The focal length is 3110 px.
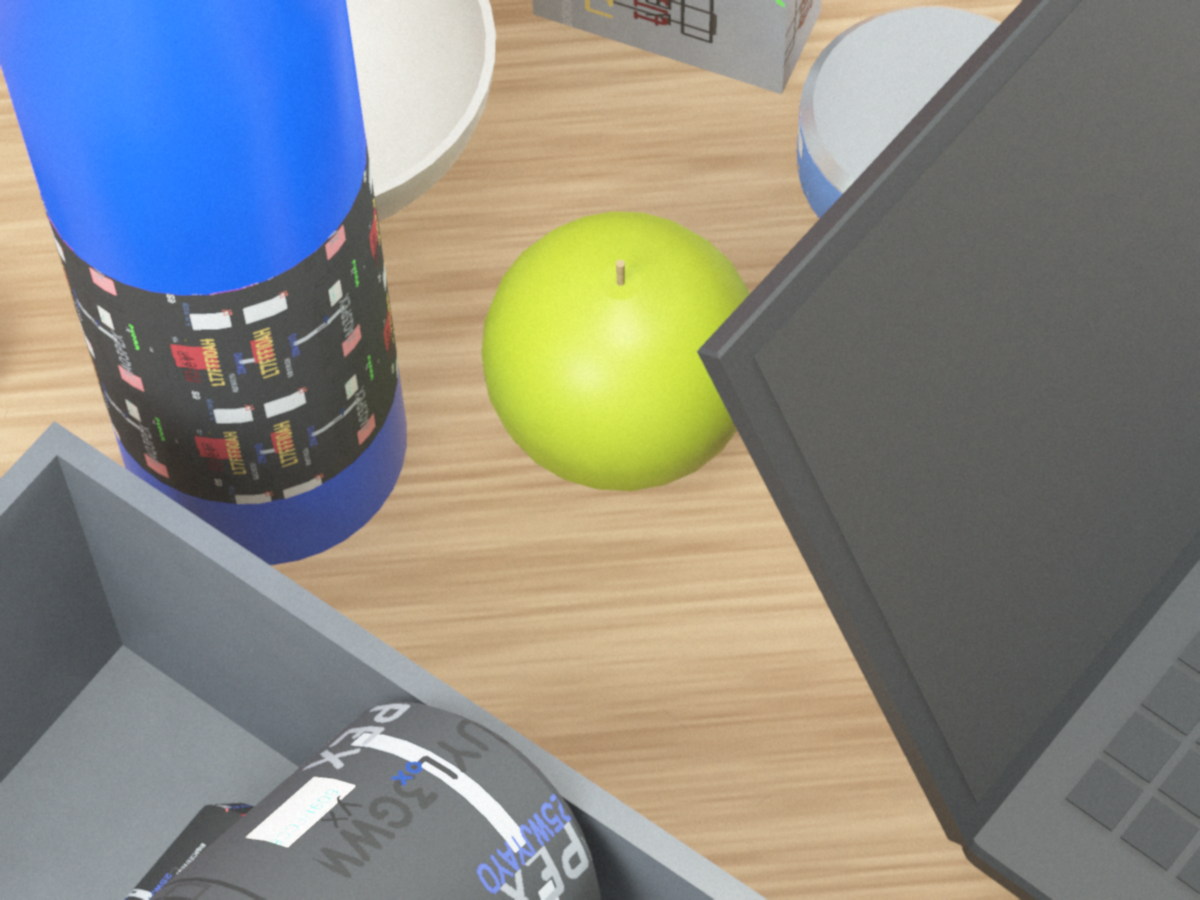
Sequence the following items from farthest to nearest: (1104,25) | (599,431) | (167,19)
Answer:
(599,431)
(1104,25)
(167,19)

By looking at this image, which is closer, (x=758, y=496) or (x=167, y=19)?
(x=167, y=19)

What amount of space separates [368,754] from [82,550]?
0.474ft

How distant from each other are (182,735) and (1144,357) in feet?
0.985

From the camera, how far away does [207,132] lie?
750mm

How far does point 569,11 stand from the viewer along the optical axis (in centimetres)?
103.5

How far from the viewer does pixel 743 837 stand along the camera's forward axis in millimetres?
900

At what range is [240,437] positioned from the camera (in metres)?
0.877

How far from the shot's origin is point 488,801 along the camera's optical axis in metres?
0.760

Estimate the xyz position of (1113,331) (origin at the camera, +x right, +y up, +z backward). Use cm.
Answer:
(14.4, 3.3, -87.0)

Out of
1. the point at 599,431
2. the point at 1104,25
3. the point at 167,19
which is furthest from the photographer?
the point at 599,431

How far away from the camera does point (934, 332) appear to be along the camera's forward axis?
2.682 feet

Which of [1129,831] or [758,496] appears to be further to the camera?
[758,496]

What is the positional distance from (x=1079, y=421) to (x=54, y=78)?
11.97 inches

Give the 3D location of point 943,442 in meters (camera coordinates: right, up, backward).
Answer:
(0.092, 0.002, -0.831)

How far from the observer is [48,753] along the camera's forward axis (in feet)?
2.997

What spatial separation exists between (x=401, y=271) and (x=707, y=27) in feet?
0.420

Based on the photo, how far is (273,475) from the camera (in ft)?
2.948

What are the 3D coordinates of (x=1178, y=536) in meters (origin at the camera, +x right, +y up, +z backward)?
(0.170, -0.025, -0.917)

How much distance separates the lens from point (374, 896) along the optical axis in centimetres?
73.2

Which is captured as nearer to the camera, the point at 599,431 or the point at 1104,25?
the point at 1104,25

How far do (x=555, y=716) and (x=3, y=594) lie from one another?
0.171 m

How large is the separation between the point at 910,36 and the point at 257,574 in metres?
0.312
